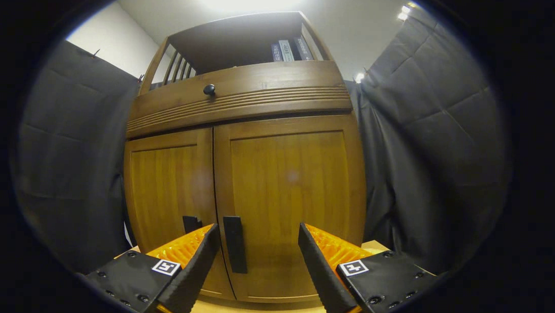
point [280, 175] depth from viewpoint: 280 mm.
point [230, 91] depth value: 306 mm.
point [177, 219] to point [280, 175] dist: 243 mm.
